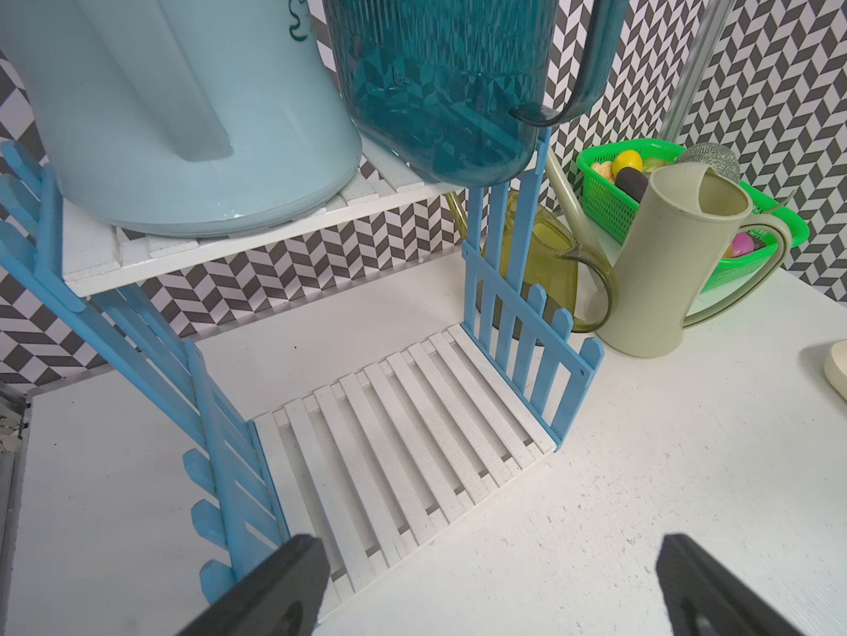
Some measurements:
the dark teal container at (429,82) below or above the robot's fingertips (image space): above
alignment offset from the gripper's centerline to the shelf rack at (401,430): 0.072 m left and 0.196 m down
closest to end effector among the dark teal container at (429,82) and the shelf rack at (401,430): the dark teal container
